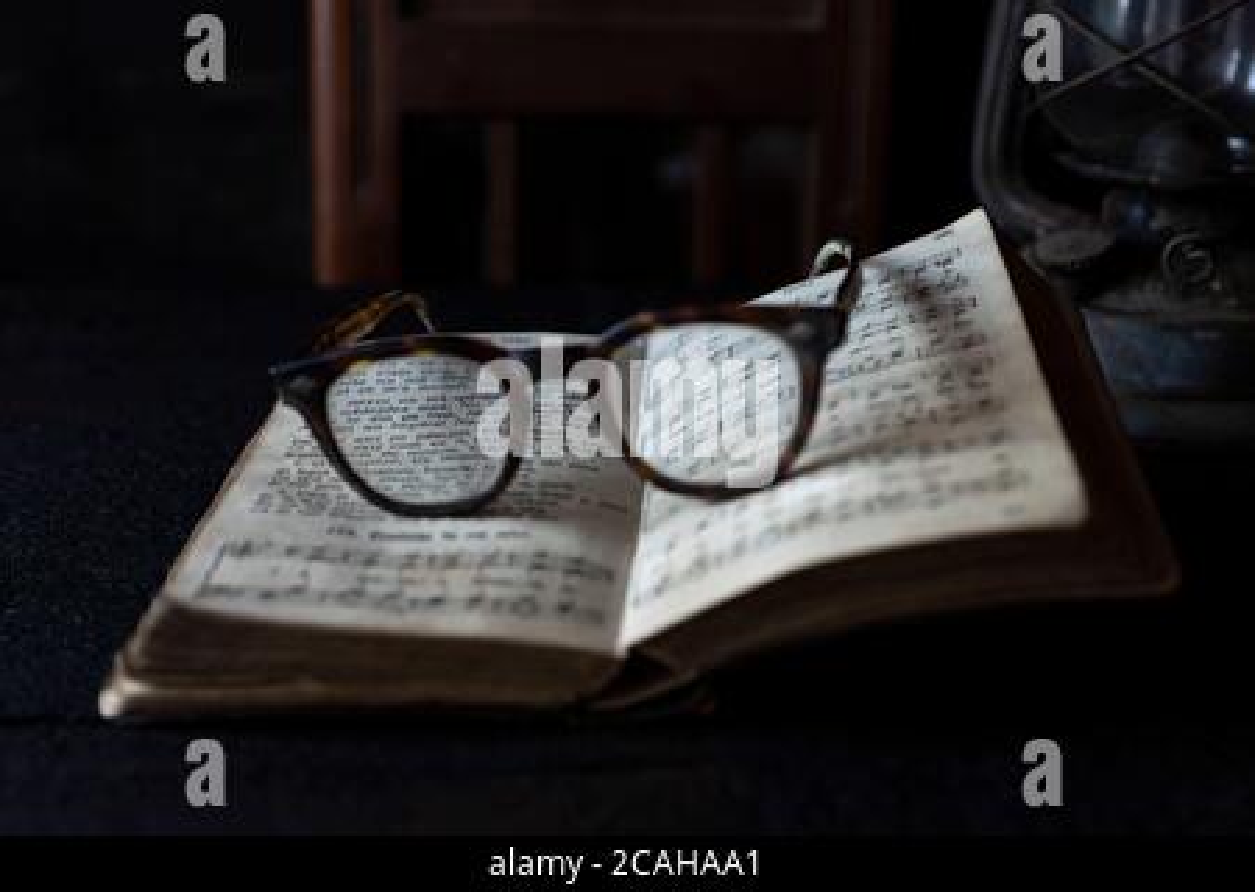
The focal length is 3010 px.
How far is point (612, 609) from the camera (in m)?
0.696
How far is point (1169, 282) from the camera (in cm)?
90.5
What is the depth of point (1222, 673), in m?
0.721
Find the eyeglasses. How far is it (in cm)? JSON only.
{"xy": [489, 397], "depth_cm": 84.0}
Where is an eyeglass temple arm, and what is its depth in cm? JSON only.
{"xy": [372, 319], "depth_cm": 86.9}
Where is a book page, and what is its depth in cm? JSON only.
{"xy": [416, 558], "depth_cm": 71.9}
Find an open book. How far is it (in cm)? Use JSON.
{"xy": [670, 572], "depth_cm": 69.8}
